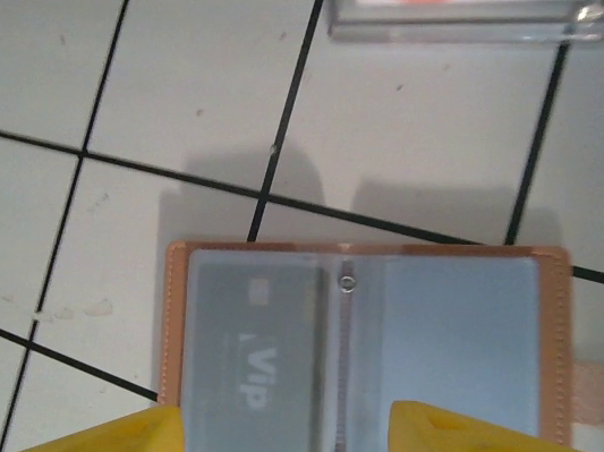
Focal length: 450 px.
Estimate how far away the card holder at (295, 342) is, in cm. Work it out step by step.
Physical size: about 16.0 cm
Opposite edges: (161, 375), (570, 381)
Size in pixels = sqrt((570 - 161)^2 + (381 - 375)^2) = 409 px
Distance from the camera = focal length * physical size / size in pixels = 450 * 16.0 / 409 = 17.6 cm
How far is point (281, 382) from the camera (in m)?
0.178
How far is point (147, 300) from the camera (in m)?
0.208
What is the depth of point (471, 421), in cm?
7.8
